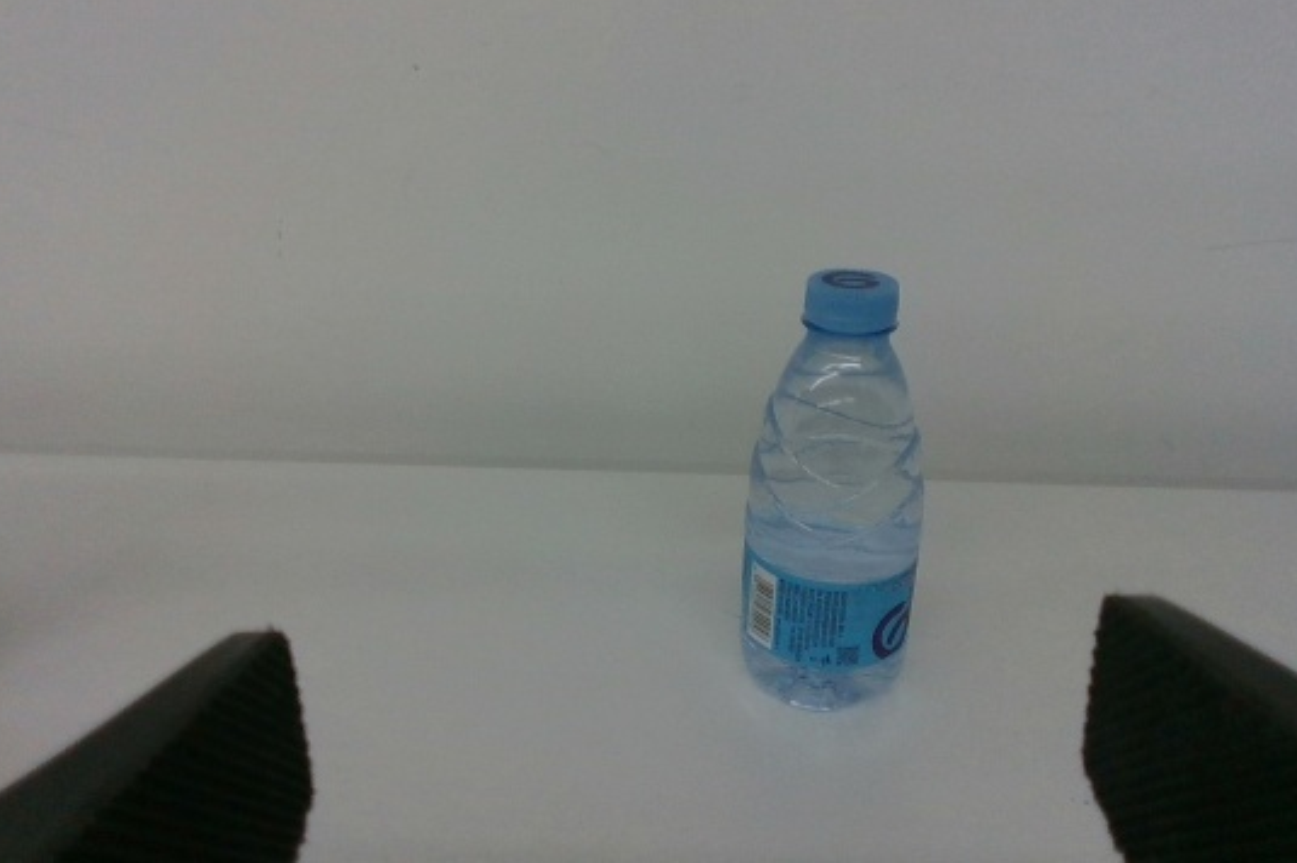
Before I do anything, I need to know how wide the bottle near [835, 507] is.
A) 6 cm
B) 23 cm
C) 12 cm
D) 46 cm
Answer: A) 6 cm
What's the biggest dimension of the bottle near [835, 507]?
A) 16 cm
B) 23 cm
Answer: A) 16 cm
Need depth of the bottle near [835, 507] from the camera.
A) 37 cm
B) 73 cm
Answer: A) 37 cm
